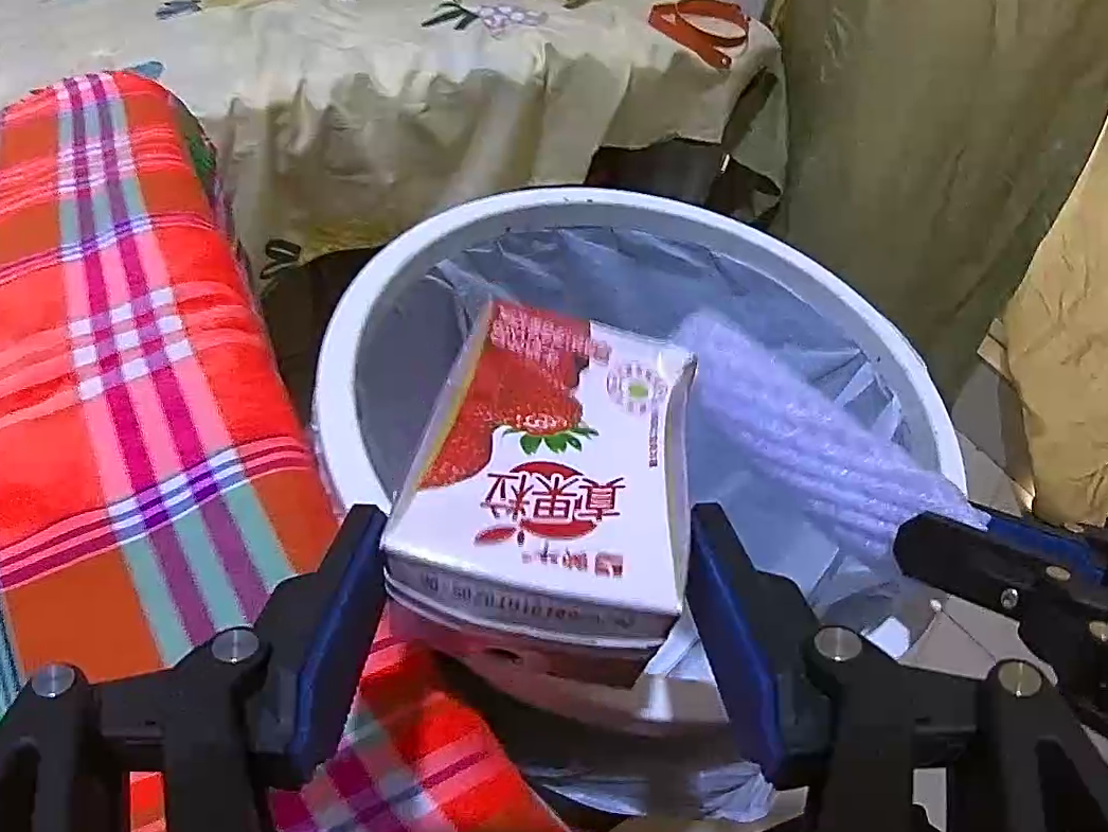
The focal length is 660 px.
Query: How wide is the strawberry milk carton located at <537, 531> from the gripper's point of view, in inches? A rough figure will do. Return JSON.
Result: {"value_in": 2}
